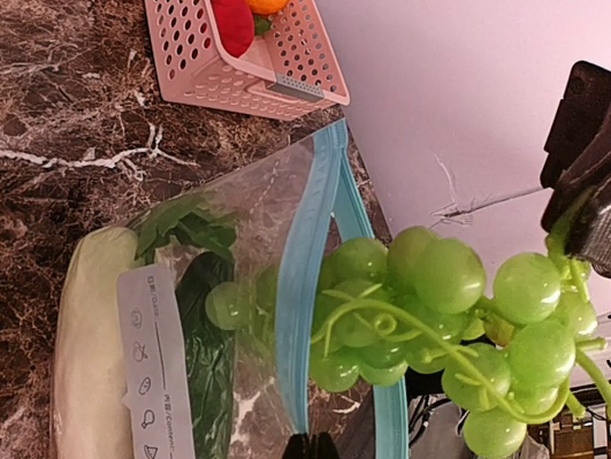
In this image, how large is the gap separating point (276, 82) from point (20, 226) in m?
0.223

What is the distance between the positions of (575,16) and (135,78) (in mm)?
629

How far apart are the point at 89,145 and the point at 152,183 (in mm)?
59

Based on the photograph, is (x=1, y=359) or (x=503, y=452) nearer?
(x=503, y=452)

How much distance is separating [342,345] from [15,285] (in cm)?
18.8

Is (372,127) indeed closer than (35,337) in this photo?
No

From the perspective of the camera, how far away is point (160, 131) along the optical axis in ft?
0.994

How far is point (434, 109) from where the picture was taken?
2.037ft

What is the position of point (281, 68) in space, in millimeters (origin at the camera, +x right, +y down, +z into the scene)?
(-30, -202, 467)

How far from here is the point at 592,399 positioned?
56.6 centimetres

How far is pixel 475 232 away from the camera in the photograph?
2.113ft

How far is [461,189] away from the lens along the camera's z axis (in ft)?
2.089

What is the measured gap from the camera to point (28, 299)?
186 millimetres

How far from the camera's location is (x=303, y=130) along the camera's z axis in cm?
49.4

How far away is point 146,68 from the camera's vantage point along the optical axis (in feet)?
1.001

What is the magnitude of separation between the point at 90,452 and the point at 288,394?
124mm

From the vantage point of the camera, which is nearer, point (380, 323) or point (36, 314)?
point (380, 323)

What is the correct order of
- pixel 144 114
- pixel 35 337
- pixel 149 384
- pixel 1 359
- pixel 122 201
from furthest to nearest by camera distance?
pixel 144 114 → pixel 122 201 → pixel 35 337 → pixel 1 359 → pixel 149 384

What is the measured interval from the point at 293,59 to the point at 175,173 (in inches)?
9.43

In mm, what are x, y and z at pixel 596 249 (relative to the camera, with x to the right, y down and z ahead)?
(76, 5, 84)

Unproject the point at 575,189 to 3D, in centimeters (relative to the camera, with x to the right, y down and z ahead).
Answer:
(6.6, -1.0, 8.1)

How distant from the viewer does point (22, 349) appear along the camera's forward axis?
0.174 m

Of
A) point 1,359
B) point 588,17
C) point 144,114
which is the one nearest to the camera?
point 1,359
